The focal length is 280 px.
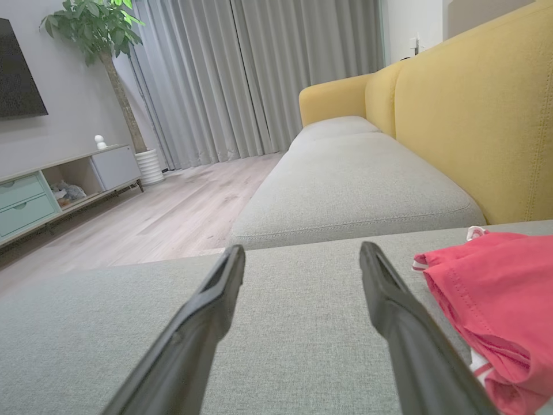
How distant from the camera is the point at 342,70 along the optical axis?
10.979 ft

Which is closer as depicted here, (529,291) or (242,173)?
(529,291)

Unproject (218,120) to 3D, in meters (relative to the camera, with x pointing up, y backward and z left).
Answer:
(1.104, -3.775, 0.736)

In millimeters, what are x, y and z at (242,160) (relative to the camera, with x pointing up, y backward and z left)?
(583, -3667, 423)

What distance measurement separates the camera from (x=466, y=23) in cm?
122.1

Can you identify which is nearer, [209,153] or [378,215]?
[378,215]

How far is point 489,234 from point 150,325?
13.91 inches

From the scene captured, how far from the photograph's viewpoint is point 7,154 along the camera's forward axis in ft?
7.109

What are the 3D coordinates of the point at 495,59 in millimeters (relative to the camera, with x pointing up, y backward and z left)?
(278, -510, -409)

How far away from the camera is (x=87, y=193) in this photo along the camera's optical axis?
2.602 metres

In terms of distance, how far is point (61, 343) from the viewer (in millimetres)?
318

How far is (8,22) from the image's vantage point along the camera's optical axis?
2.225 m

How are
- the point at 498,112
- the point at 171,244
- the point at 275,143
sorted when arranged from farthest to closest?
1. the point at 275,143
2. the point at 171,244
3. the point at 498,112

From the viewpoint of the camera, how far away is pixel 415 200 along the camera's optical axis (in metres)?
0.561

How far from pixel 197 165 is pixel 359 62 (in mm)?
2400

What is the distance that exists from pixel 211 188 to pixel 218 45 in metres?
1.932

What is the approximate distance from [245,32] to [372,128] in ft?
8.048

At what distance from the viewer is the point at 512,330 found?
16.1 centimetres

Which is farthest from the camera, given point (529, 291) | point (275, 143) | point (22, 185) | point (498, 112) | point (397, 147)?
point (275, 143)

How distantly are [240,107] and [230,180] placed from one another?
1350 millimetres

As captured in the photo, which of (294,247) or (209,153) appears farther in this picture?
(209,153)

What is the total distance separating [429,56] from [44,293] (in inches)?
47.11

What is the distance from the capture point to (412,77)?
1.074 metres
